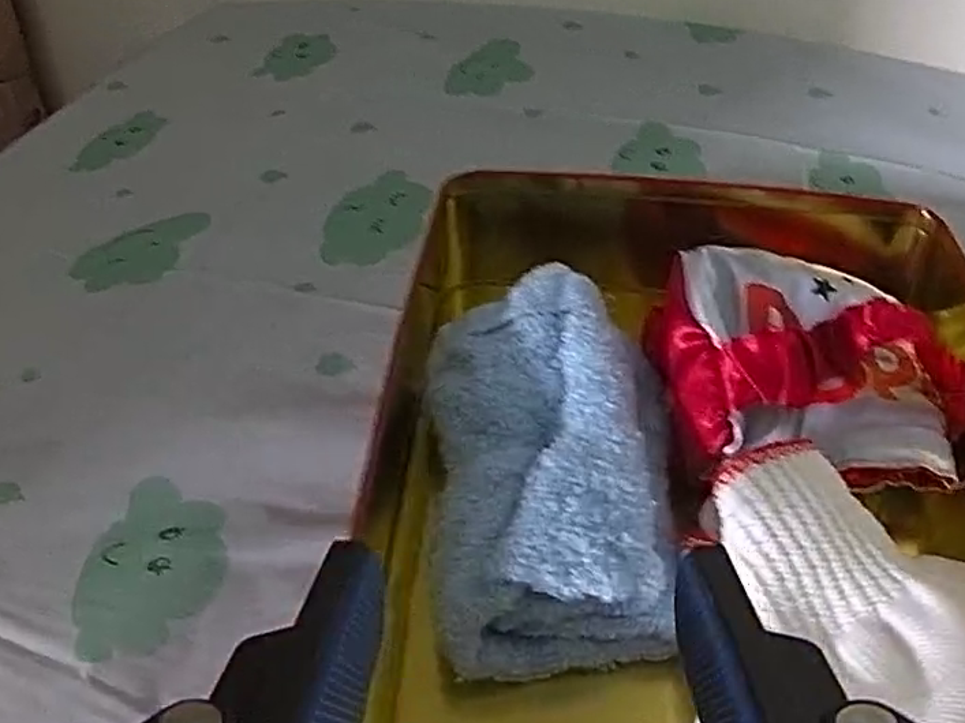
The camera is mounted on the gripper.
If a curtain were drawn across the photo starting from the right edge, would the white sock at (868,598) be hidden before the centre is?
Yes
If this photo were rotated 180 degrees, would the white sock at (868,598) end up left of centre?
Yes
